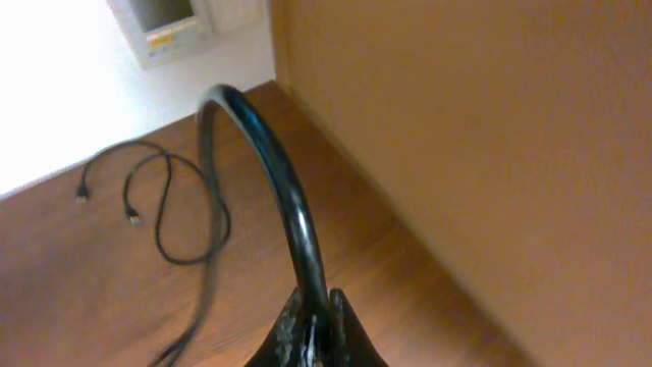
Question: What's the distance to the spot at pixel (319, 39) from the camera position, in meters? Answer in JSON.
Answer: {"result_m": 0.529}

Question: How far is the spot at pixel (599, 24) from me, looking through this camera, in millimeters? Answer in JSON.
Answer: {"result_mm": 227}

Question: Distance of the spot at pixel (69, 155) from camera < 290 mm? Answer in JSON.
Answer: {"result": false}

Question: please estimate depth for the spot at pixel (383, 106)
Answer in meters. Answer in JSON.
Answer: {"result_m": 0.470}

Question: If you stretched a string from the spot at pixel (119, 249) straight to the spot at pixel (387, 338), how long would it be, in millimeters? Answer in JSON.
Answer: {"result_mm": 422}

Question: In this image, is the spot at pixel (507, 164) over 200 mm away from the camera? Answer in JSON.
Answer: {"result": true}

